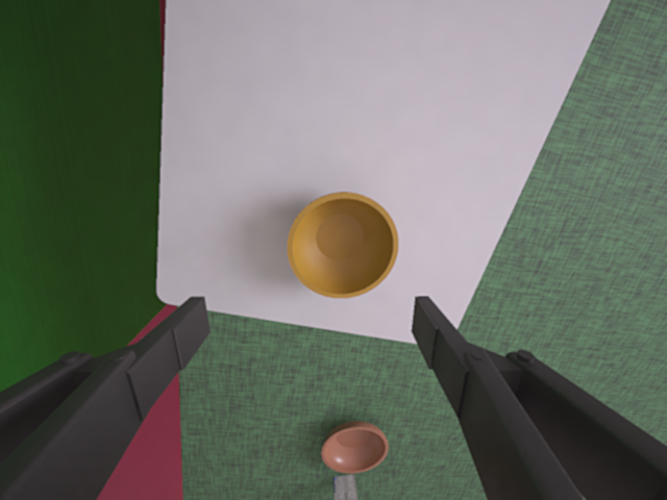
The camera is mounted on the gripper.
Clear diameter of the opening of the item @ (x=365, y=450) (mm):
80
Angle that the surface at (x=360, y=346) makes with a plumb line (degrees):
90
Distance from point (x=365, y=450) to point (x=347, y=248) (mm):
303
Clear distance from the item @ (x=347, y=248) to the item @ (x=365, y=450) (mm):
195
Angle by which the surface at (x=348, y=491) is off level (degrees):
90
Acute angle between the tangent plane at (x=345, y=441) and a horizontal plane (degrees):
1
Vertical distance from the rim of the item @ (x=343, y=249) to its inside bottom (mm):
33
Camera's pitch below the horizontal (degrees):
70
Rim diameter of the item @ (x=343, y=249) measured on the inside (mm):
89
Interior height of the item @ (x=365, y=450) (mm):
20
